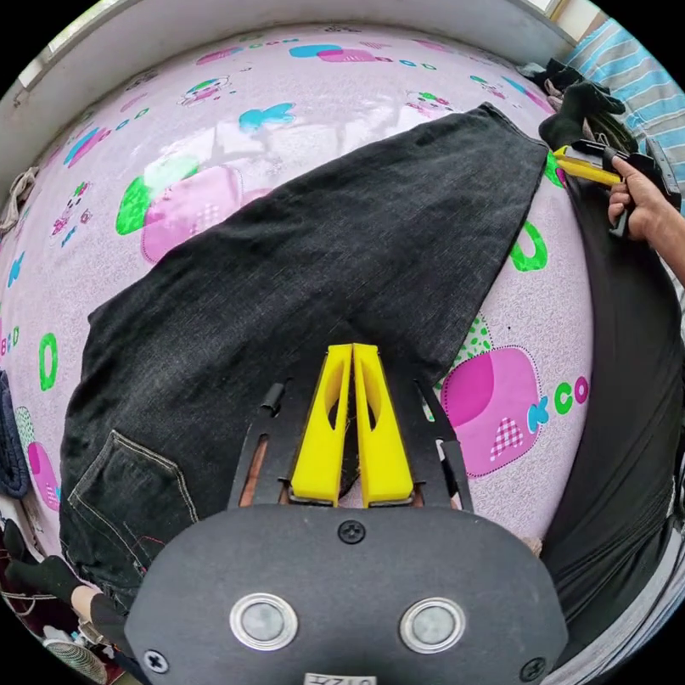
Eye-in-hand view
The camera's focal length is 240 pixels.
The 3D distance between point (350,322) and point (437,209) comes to 5.4 inches.
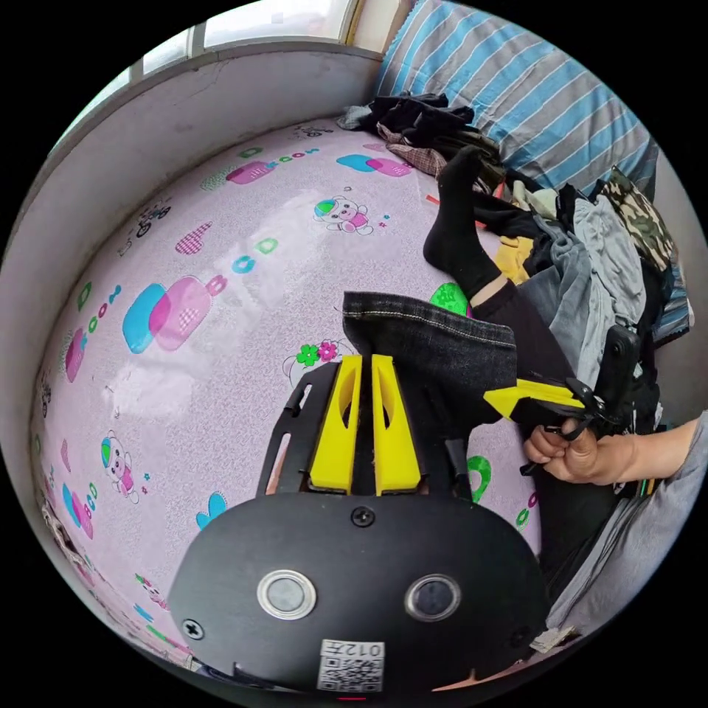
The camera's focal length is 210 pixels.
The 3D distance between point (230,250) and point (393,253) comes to 10.8 inches.
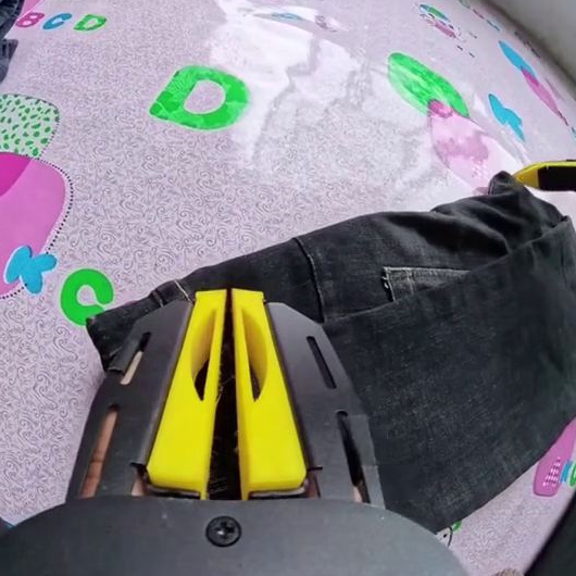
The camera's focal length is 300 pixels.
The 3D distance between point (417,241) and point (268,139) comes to 5.0 inches.
